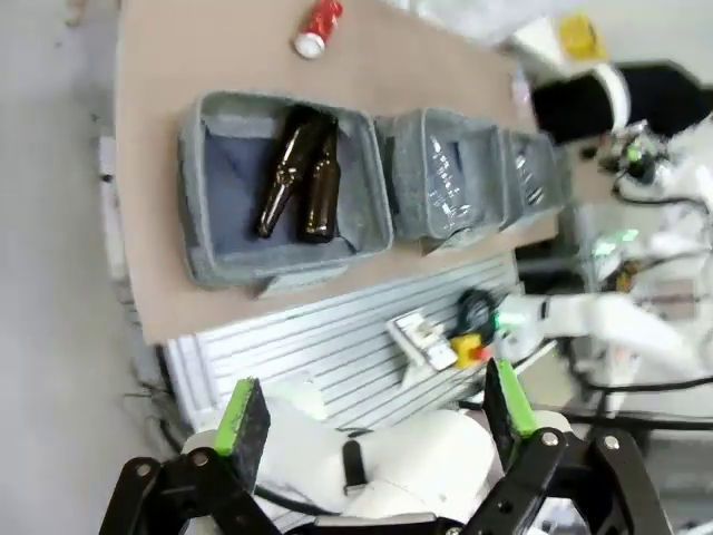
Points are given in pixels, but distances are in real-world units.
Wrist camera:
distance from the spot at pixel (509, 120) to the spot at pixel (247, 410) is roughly 114.8 cm
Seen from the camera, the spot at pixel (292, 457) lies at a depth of 49.6 cm.
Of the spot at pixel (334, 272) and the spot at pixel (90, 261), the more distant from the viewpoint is the spot at pixel (90, 261).
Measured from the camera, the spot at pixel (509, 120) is 104.7 cm away.
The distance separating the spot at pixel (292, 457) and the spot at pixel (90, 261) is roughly 92.3 cm.
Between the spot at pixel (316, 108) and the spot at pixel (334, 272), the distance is 23.1 cm.
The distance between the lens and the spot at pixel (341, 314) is 78.6 cm.
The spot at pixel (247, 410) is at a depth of 11.7 cm.
